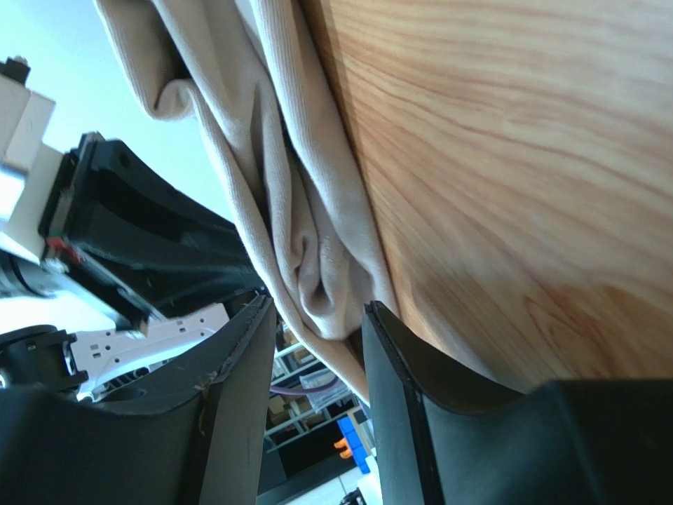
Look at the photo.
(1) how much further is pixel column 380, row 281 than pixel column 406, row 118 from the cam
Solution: approximately 2.7 inches
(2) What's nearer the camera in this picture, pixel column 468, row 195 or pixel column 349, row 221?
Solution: pixel column 468, row 195
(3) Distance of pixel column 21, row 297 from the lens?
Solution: approximately 9.7 inches
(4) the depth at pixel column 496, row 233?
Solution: approximately 3.1 inches
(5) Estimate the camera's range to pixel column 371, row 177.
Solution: approximately 5.3 inches
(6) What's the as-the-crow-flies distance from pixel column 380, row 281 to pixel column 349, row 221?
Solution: approximately 1.1 inches
